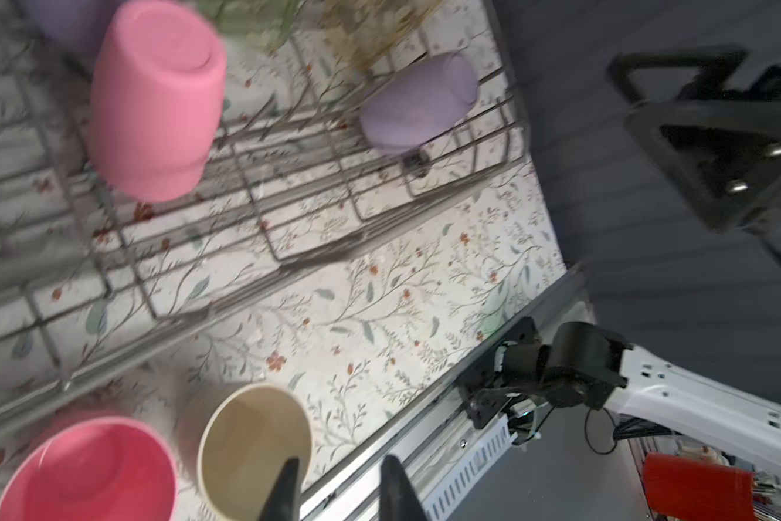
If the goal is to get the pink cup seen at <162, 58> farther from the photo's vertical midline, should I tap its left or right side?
Right

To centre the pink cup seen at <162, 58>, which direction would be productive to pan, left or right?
Left

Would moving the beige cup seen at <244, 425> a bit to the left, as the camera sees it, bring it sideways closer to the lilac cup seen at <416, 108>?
No

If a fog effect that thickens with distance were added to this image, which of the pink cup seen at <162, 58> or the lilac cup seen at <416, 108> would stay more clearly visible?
The pink cup

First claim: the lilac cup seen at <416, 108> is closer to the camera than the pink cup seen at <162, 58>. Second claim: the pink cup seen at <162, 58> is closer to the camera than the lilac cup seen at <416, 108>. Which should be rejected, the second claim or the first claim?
The first claim

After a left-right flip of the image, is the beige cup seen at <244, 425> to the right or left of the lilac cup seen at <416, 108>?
Right

